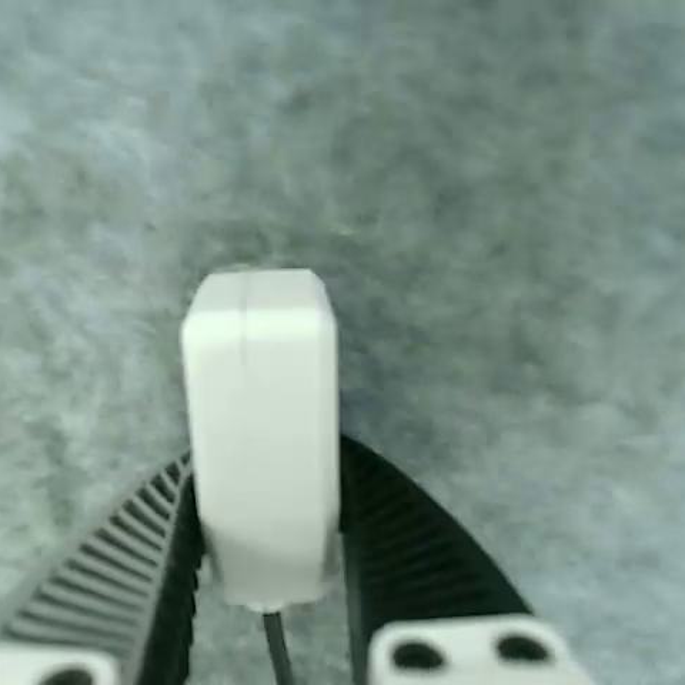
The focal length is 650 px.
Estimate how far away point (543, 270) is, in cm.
11.3
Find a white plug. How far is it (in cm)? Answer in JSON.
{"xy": [259, 331], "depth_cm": 8.4}
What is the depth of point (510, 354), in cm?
11.7
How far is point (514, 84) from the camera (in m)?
0.104
